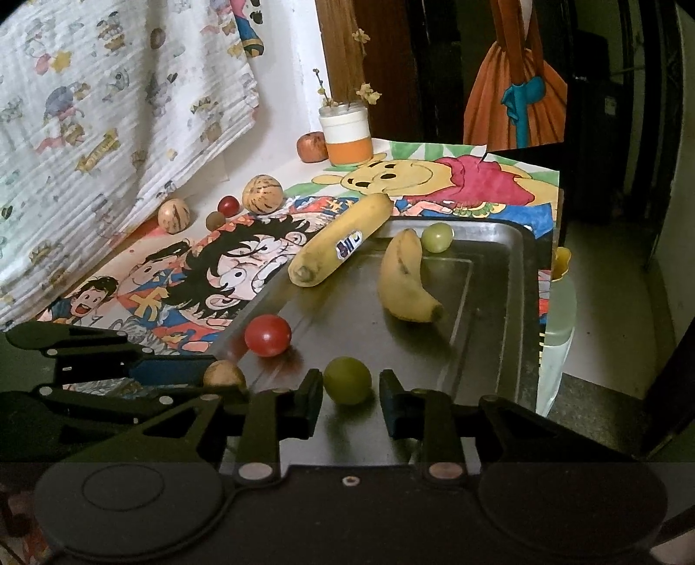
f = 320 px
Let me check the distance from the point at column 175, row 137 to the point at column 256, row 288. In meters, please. Somewhere around 0.298 meters.
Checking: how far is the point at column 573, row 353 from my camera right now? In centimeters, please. I'd say 88.3 centimeters.
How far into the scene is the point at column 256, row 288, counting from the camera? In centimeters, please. Approximately 28.6 centimeters.
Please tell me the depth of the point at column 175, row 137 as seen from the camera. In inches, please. Its depth is about 15.0 inches.
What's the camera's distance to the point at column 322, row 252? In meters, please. 0.262 meters, roughly.
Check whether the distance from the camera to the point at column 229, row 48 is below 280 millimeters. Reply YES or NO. NO
